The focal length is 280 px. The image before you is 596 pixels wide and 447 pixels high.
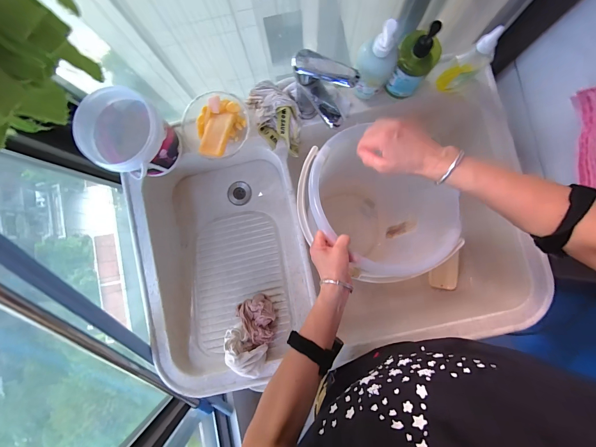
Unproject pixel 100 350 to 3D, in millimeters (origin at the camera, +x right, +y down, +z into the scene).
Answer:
(-359, 231, 509)

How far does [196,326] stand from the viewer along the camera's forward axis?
2.152 ft

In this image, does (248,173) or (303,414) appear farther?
(248,173)

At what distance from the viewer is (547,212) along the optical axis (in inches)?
12.18

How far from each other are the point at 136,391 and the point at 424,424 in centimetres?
113.2

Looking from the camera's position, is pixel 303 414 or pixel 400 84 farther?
pixel 400 84

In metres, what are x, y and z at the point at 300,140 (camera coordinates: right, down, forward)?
(0.005, -0.196, 0.656)

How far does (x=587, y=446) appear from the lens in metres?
0.17

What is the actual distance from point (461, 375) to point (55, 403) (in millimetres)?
1049

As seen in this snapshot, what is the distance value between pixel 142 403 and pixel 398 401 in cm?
113.3

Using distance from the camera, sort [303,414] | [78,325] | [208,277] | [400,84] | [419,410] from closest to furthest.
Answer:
1. [419,410]
2. [303,414]
3. [78,325]
4. [400,84]
5. [208,277]

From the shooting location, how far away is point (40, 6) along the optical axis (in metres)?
0.29

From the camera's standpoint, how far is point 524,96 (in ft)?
2.04

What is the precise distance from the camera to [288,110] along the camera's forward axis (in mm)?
595

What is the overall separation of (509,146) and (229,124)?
1.947 feet

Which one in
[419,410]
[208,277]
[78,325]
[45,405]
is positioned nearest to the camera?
[419,410]

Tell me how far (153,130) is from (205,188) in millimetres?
249

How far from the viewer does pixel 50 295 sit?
41.7 cm

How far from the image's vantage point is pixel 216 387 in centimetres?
58.6

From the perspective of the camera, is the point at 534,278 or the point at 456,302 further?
the point at 456,302

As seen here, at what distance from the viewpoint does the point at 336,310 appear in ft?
1.42

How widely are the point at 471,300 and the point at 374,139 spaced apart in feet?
1.92

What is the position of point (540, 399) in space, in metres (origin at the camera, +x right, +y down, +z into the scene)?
(0.175, 0.127, 0.202)
